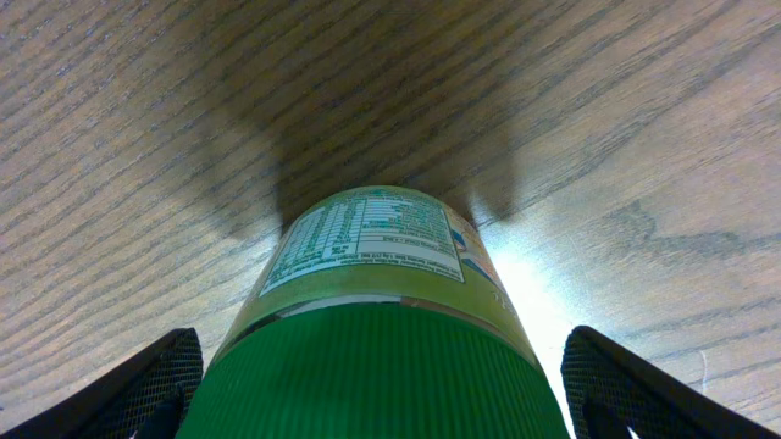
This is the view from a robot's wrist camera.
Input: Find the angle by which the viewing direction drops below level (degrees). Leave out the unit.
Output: 67
